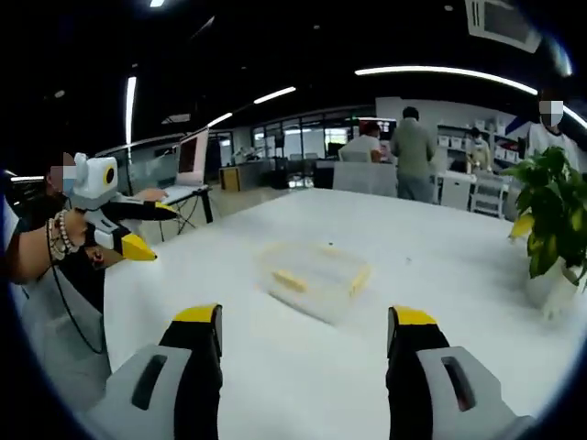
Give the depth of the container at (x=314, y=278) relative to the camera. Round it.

around 0.38 meters

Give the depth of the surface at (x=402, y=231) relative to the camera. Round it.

around 0.55 meters

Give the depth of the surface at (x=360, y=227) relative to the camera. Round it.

around 0.61 meters

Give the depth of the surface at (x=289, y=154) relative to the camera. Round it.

around 5.78 meters

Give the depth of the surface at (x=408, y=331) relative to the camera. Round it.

around 0.07 meters

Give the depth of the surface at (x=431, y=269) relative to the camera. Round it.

around 0.36 meters

